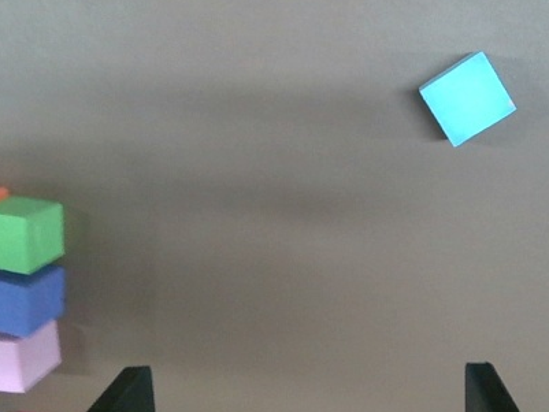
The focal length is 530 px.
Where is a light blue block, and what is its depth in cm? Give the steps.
Pixel: (468, 99)
Endpoints: (436, 117), (499, 78)
Span in the image = sqrt((499 - 436)^2 + (117 - 78)^2) = 74 px
True span ≈ 6.1 cm
Depth = focal length * true span / span in the image = 530 * 6.1 / 74 = 43.7 cm
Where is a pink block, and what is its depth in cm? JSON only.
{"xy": [6, 363], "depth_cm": 55.1}
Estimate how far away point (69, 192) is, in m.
0.575
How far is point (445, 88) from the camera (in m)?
0.450
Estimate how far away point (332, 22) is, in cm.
50.4
